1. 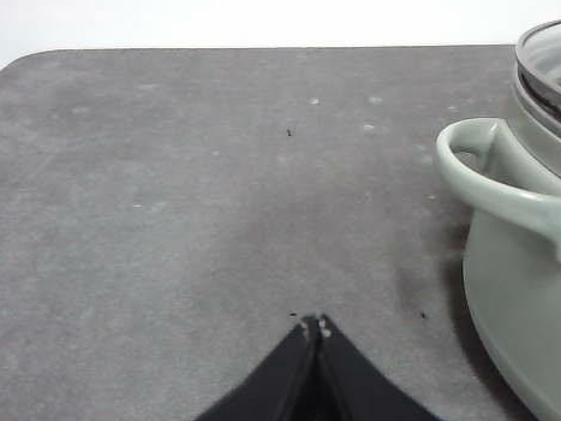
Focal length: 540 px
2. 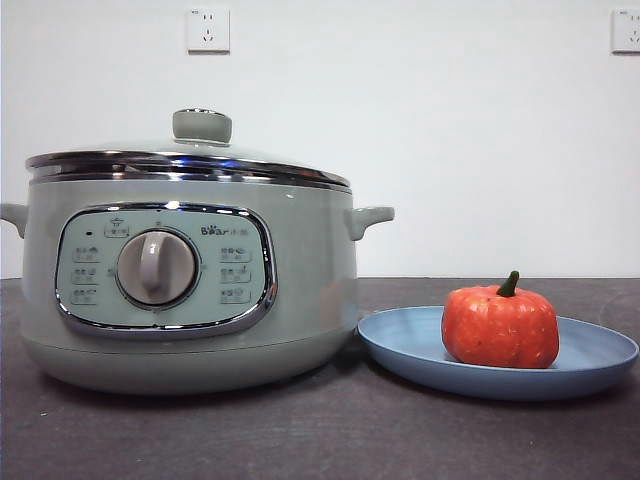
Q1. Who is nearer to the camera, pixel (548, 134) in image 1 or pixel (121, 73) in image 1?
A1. That's pixel (548, 134) in image 1.

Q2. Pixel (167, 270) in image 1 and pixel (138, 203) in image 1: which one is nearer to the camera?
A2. Pixel (167, 270) in image 1, by the look of it.

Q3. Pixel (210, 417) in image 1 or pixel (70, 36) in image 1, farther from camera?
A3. Pixel (70, 36) in image 1 is deeper.

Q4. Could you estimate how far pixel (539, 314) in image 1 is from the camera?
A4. It's 20.5 centimeters away.

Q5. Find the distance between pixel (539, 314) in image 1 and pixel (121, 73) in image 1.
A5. That's roughly 58.5 centimeters.

